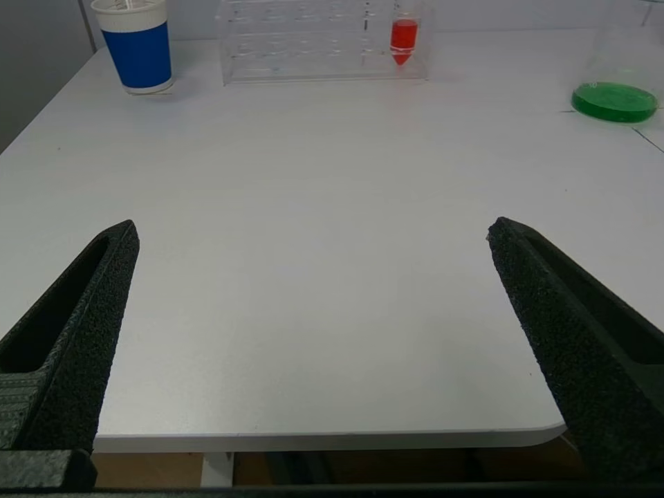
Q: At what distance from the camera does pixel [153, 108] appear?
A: about 0.464 meters
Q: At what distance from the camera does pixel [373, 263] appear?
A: about 0.299 meters
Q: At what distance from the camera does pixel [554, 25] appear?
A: about 0.682 meters
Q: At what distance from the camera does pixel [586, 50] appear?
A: about 0.605 meters
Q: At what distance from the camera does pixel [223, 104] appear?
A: about 0.470 meters
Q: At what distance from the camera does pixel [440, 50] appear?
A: about 0.607 meters
